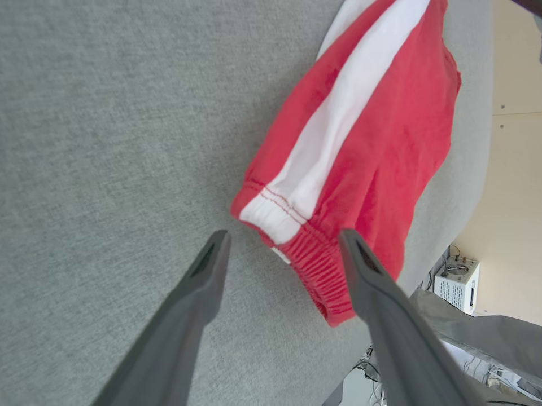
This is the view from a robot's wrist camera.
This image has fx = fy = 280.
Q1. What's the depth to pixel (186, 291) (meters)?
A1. 0.078 m

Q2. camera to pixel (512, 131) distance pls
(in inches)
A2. 40.2 in

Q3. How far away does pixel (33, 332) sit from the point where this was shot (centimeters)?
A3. 9.9 cm

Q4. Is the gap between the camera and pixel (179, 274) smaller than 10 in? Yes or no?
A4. yes

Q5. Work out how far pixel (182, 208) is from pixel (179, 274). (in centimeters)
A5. 3.2 cm

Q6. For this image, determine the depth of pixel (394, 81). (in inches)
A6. 6.5 in

